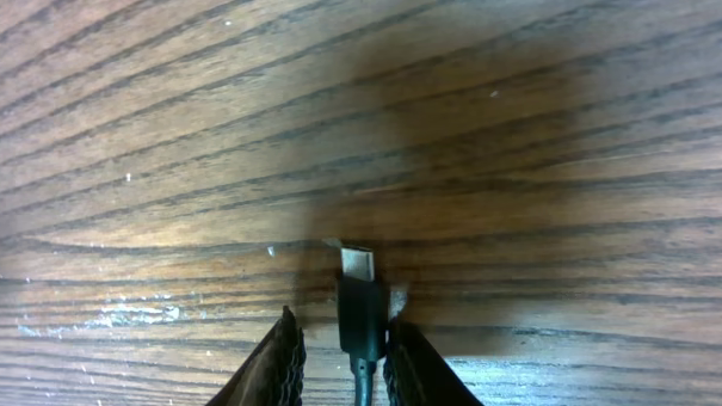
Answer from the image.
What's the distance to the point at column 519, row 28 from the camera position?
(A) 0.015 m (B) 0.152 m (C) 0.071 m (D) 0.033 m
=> (C) 0.071 m
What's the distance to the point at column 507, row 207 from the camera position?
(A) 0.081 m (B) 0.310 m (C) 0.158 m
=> (A) 0.081 m
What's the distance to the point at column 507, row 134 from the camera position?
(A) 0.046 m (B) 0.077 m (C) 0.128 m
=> (B) 0.077 m
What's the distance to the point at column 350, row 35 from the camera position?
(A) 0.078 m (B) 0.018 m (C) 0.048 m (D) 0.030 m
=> (A) 0.078 m
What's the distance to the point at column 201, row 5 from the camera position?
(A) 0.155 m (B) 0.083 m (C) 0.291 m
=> (B) 0.083 m
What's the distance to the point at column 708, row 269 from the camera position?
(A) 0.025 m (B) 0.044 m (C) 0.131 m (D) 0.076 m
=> (D) 0.076 m
